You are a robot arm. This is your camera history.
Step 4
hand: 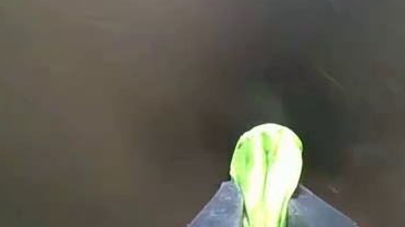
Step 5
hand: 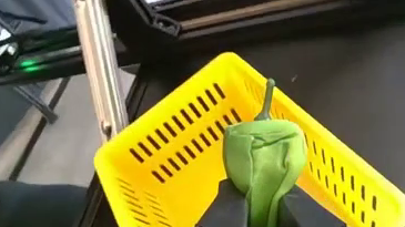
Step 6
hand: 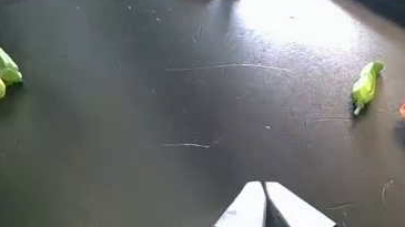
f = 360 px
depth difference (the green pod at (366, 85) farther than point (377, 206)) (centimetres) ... 5.4
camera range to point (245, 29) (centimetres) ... 35.1
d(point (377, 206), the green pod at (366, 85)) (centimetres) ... 9.6
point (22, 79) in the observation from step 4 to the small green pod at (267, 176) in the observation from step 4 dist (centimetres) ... 10.4
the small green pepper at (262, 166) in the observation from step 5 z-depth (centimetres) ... 9.4
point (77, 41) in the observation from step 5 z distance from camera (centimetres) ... 45.3
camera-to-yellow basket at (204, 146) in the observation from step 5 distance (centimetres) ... 25.4
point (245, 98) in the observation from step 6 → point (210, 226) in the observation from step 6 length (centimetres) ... 11.2
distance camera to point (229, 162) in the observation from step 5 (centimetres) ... 9.9
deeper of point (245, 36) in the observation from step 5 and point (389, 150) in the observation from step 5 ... point (245, 36) in the observation from step 5
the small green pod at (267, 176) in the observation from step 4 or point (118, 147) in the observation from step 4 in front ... small green pod at (267, 176) in the observation from step 4
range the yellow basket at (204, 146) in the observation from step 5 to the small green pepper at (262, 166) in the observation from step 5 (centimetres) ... 16.1
